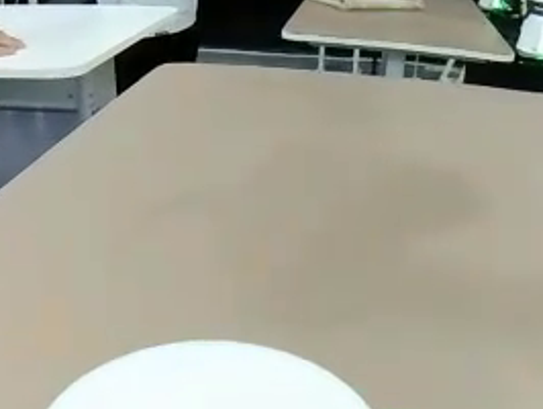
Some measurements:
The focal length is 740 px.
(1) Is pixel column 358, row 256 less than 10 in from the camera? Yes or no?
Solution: No.
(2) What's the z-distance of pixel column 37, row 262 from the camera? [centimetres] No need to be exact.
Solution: 50 cm.
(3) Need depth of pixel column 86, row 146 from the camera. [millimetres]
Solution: 722 mm.
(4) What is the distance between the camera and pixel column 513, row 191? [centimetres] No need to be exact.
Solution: 67 cm.
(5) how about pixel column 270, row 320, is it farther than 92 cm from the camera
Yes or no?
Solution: No.
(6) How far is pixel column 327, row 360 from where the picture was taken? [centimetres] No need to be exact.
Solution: 41 cm.
